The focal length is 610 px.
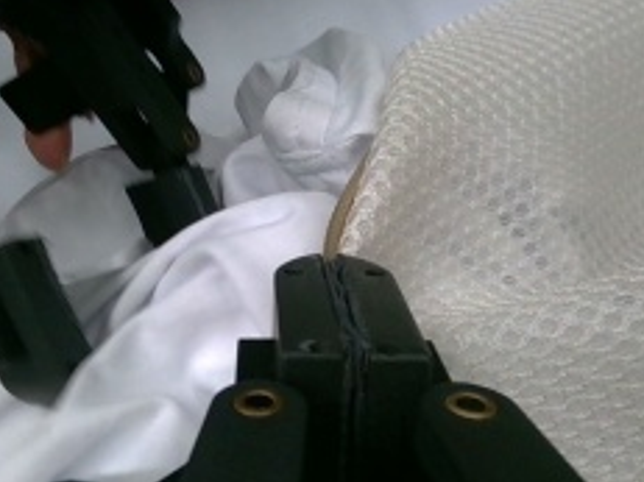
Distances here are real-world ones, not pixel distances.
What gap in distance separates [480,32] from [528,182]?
0.047m

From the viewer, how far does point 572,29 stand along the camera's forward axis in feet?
0.617

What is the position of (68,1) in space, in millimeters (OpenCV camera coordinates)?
(-65, -61, 151)

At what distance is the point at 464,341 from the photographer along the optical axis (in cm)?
15.3

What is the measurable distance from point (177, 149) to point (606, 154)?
0.129 metres

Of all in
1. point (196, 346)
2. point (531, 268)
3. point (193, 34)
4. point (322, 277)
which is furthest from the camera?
point (193, 34)

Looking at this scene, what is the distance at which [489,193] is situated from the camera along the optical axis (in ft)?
0.571

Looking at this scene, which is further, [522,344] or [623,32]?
[623,32]

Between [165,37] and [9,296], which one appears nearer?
[9,296]

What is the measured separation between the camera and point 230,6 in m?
0.314

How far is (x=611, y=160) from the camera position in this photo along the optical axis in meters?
0.194

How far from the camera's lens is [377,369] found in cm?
8.0

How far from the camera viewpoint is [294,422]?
69 mm

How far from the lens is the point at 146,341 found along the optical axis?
13.9 centimetres

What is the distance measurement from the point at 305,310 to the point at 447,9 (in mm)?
245

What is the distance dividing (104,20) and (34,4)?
18 mm

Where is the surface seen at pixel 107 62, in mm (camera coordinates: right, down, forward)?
(-57, -47, 156)

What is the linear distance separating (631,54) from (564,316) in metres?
0.091

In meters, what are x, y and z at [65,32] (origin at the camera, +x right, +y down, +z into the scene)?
(-0.066, -0.054, 0.151)

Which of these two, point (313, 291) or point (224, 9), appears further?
point (224, 9)

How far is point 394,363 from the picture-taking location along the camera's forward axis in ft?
0.265

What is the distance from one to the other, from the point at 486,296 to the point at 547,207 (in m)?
0.033

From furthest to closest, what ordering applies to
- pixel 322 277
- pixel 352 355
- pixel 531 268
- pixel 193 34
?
pixel 193 34 → pixel 531 268 → pixel 322 277 → pixel 352 355
